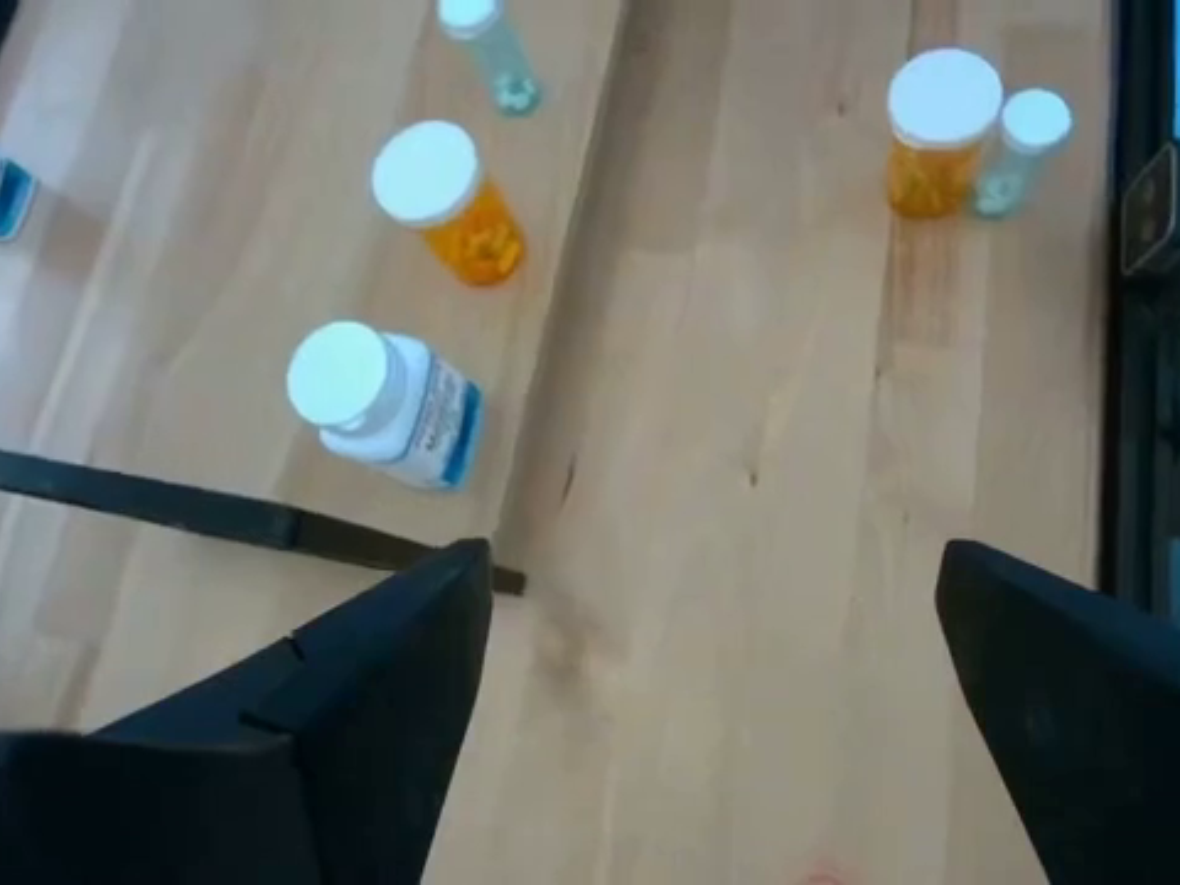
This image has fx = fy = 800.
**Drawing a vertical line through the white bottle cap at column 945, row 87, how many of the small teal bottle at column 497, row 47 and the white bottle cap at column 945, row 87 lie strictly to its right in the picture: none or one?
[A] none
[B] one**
A

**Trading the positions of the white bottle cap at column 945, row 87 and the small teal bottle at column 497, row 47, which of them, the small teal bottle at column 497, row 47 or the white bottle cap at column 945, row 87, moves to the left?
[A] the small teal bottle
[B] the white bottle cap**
B

